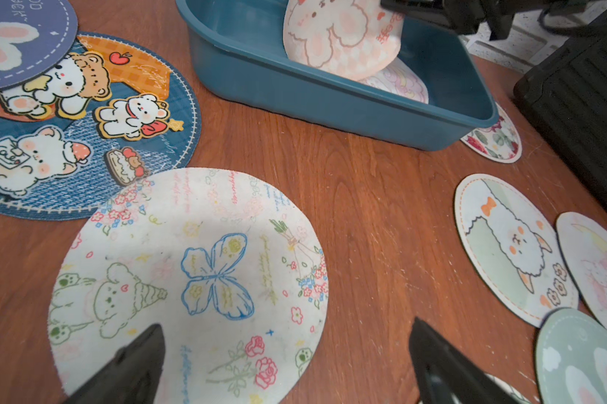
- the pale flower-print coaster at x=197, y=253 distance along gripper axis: 0.08 m
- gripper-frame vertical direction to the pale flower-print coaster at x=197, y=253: down
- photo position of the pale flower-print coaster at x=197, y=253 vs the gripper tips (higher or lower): higher
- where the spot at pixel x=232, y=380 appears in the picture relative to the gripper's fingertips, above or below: below
